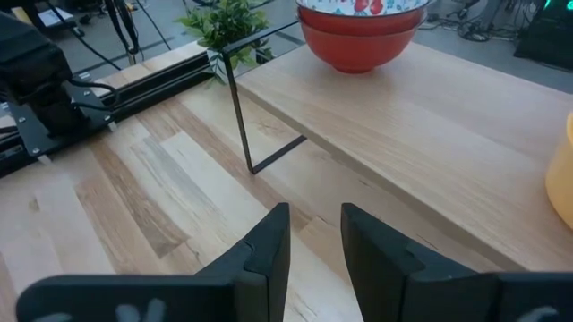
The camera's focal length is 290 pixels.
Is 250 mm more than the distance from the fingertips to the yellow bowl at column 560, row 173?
yes
